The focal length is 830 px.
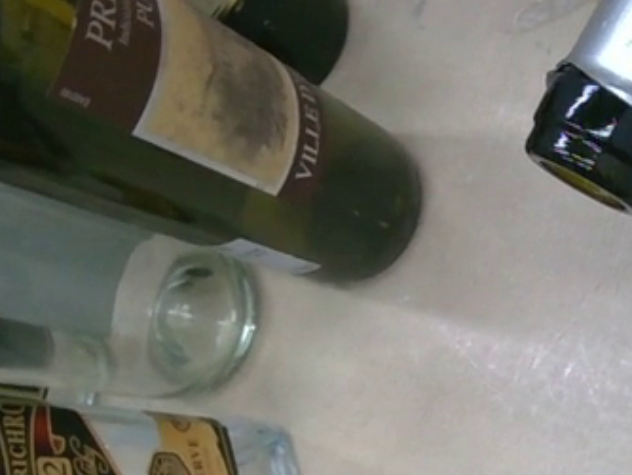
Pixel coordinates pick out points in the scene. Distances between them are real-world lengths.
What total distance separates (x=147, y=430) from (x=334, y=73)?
19.4 cm

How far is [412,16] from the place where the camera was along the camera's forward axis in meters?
0.394

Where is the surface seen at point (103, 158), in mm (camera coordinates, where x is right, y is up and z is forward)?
(-58, 21, 256)

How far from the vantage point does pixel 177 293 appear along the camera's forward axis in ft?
1.388

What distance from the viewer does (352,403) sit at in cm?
36.0

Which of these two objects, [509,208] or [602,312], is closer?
[602,312]

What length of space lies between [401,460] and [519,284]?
0.290 ft

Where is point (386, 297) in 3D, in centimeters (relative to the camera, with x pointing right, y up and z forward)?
(3.1, -2.6, 36.3)

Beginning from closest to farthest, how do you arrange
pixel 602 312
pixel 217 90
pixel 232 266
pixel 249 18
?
pixel 217 90
pixel 602 312
pixel 249 18
pixel 232 266

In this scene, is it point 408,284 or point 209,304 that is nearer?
point 408,284

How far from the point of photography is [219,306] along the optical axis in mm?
413

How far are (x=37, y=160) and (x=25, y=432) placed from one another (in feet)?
0.287

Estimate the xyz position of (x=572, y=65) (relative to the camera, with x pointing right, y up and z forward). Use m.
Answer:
(0.046, 0.031, 0.146)

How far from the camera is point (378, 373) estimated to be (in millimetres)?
355

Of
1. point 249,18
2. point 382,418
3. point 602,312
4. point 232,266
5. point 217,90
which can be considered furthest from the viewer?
point 232,266

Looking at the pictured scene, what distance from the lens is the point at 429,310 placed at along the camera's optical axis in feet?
1.139

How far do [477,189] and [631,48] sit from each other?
21.0 cm

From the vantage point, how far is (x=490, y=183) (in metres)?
0.344

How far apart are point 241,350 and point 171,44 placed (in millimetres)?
183

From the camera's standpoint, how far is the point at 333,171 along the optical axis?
31.4 cm

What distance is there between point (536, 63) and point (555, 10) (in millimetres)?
24

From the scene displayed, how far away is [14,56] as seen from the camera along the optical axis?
0.228 metres

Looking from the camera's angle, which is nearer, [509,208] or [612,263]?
[612,263]
